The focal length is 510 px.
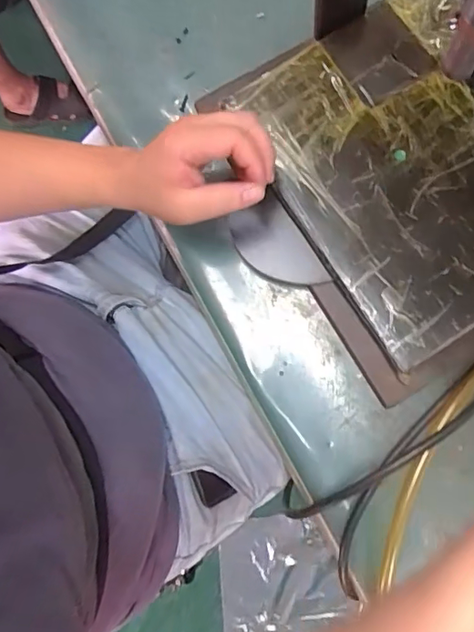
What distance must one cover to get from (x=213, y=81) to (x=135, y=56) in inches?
3.43

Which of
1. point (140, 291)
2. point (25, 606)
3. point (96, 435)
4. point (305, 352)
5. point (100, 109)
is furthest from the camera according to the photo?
point (140, 291)

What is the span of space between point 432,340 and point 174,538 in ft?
0.979

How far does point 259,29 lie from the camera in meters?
0.505

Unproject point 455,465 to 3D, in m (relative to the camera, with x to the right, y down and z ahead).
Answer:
(0.194, 0.131, 0.450)

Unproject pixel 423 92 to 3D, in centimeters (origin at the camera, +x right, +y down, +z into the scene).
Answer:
(17.4, -20.8, 43.9)

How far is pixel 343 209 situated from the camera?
1.444 ft

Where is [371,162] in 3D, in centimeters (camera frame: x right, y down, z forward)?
(12.2, -13.9, 43.9)

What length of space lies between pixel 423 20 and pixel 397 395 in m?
0.354

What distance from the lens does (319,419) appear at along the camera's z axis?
463mm

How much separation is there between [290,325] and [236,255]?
82 mm

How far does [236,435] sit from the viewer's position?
0.538m

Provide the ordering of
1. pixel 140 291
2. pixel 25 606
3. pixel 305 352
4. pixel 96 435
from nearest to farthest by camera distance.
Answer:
pixel 25 606 < pixel 96 435 < pixel 305 352 < pixel 140 291

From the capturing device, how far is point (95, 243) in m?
0.612

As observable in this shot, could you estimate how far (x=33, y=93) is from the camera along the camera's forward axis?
1.231 m

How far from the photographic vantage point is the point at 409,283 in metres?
0.426

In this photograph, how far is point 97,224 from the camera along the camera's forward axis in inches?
24.64

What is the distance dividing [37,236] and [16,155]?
7.77 inches

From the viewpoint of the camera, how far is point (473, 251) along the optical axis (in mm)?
420

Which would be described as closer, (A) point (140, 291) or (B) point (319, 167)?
(B) point (319, 167)

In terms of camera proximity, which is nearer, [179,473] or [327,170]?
[327,170]

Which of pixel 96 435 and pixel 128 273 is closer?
pixel 96 435

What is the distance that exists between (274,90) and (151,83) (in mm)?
138
